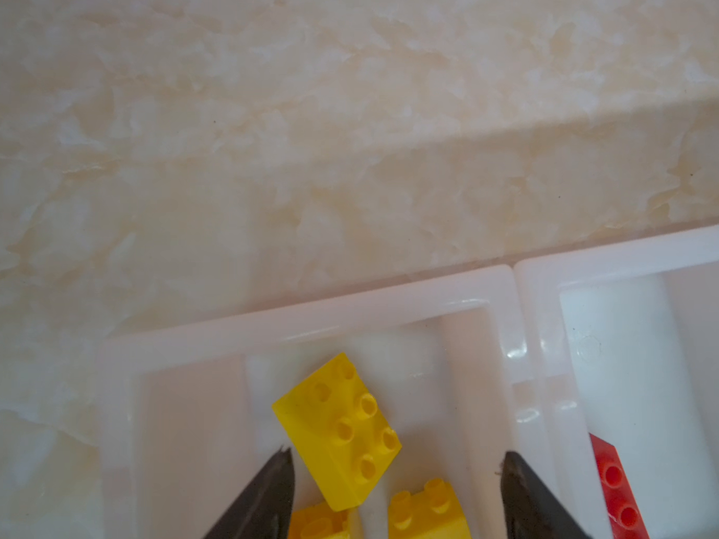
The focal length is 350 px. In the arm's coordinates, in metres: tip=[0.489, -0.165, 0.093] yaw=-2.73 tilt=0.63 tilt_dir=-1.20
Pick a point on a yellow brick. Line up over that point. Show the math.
Yellow brick: pixel (347, 443)
Spot straight below the gripper: (389, 408)
Offset right in the image ≈ -0.018 m
Offset up in the image ≈ -0.009 m
Image right, in the arm's axes = (cos(yaw), sin(yaw)) = (cos(-2.73), sin(-2.73)) = (-0.916, -0.400)
Image up, in the arm's axes = (-sin(yaw), cos(yaw)) = (0.400, -0.916)
Move = offset right * image right + offset up * image up = -0.018 * (-0.916, -0.400) + (-0.009) * (0.400, -0.916) = (0.013, 0.015) m
Target = tip + move = (0.489, -0.165) + (0.013, 0.015) = (0.502, -0.150) m
Length of the move = sqrt(0.013^2 + 0.015^2) = 0.01985 m
Already lined up (within 0.02 m)? 0.01985 < 0.02, so yes
